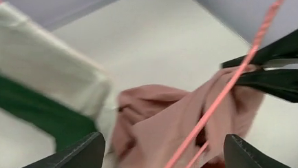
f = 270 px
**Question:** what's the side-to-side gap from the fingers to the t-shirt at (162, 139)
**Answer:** left 0.010 metres

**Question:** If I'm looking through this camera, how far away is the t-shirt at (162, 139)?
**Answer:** 0.366 metres

